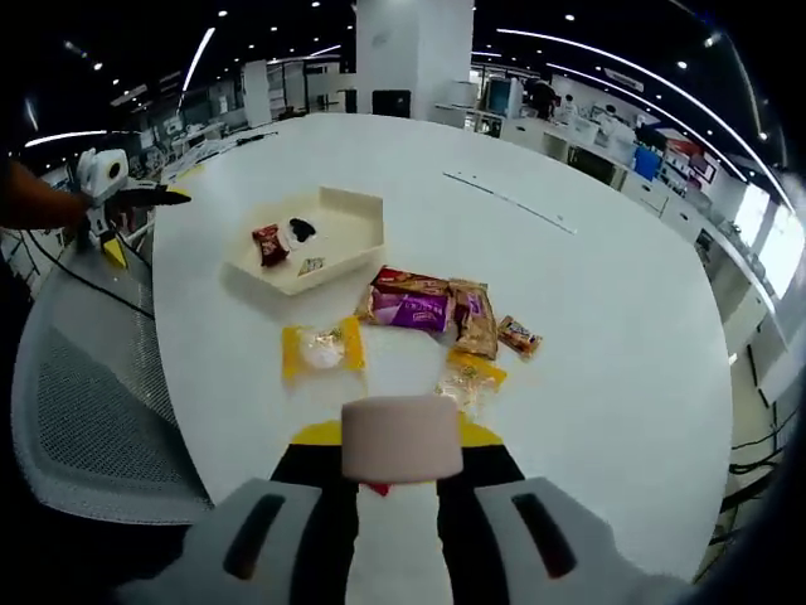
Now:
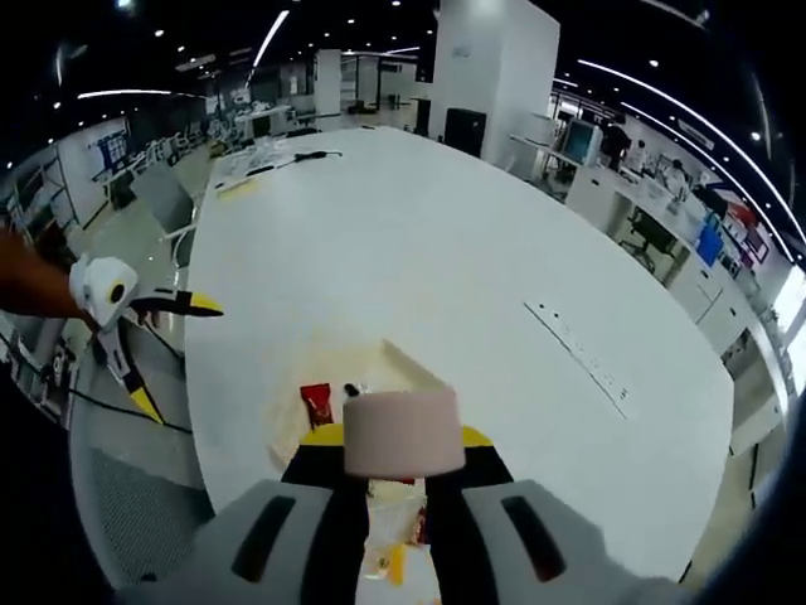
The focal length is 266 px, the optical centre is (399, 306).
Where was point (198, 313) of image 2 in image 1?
[171, 201]
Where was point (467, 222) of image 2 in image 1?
[389, 145]
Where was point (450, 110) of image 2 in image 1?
[375, 92]
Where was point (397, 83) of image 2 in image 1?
[323, 84]
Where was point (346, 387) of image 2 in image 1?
[292, 222]
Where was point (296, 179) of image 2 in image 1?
[240, 156]
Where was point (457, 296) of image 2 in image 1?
[382, 175]
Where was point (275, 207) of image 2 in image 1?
[225, 170]
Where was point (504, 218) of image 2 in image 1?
[423, 141]
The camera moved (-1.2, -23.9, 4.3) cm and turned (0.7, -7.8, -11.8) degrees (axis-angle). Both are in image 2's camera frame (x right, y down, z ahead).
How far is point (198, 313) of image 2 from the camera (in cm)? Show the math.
In image 1: (171, 201)
Lens distortion: too large to triangulate
Depth by eye ≈ 27.2 cm
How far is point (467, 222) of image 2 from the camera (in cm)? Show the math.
In image 1: (389, 145)
Lens distortion: too large to triangulate
Depth by eye ≈ 63.8 cm
